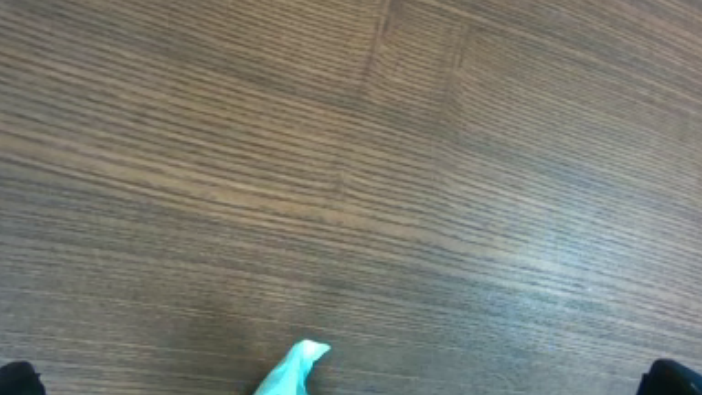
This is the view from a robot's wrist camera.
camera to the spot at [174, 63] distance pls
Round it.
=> Approximately 20 centimeters.
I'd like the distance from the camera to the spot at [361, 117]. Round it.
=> Approximately 23 centimeters.
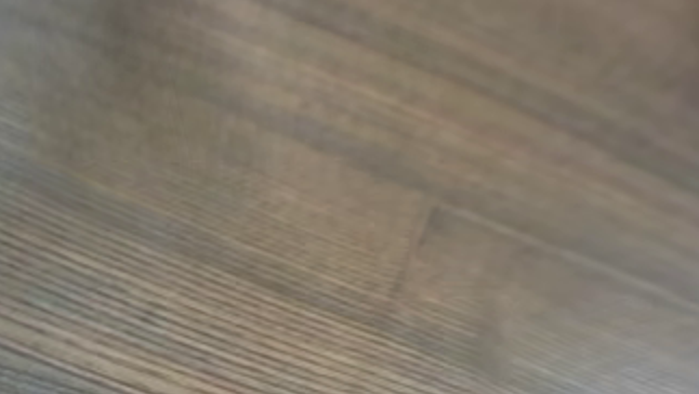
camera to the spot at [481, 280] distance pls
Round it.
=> Approximately 26 centimeters.
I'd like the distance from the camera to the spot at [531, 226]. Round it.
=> Approximately 27 centimeters.
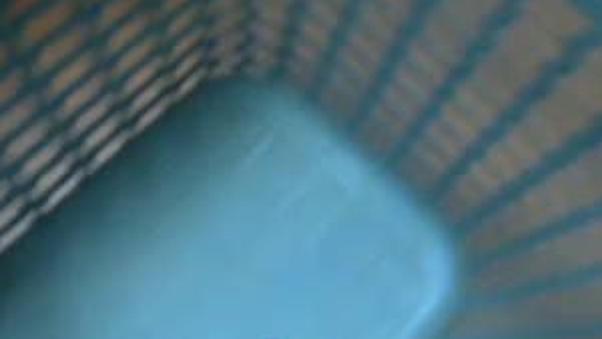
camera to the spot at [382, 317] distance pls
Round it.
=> Approximately 43 centimeters.
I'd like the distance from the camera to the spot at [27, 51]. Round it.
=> Approximately 29 centimeters.
